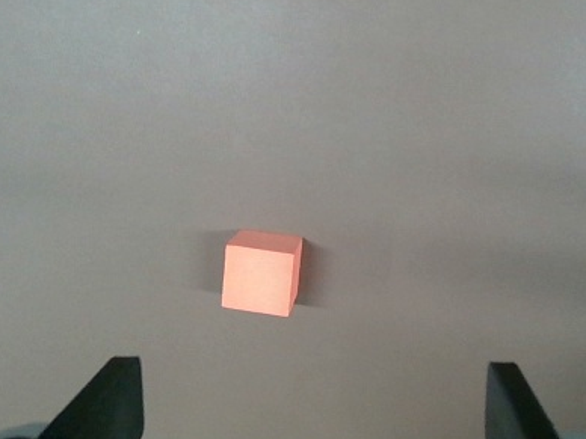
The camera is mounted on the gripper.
(1) the orange block near x=262, y=263 how wide
Solution: 68 millimeters
